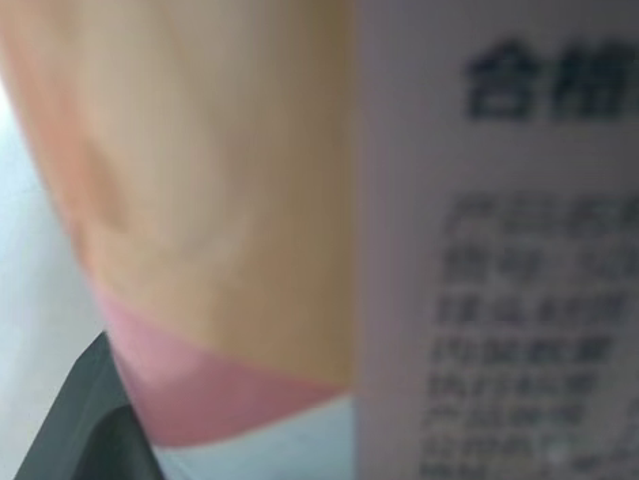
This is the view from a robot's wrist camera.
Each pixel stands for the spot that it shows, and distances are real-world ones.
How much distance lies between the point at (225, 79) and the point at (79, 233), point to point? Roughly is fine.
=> ~3 centimeters
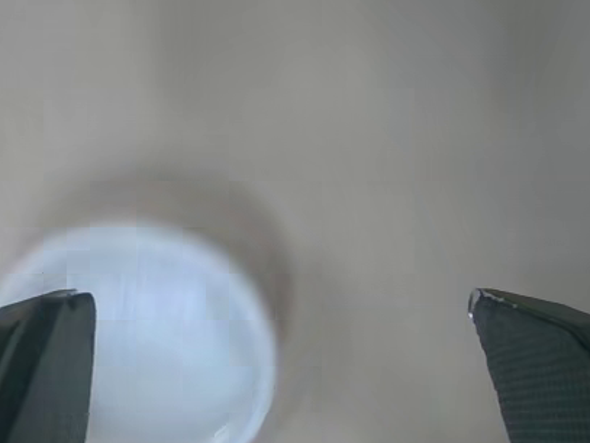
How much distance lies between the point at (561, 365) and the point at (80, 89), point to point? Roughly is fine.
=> ~10 centimeters
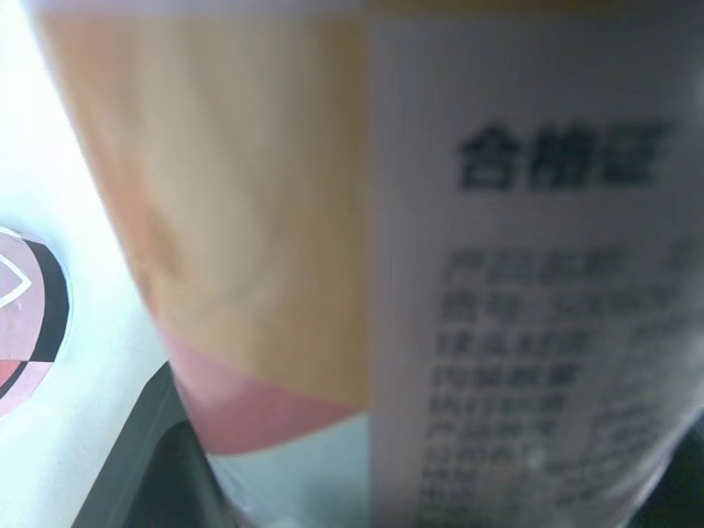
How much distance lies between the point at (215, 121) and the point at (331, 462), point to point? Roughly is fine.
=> ~5 centimeters
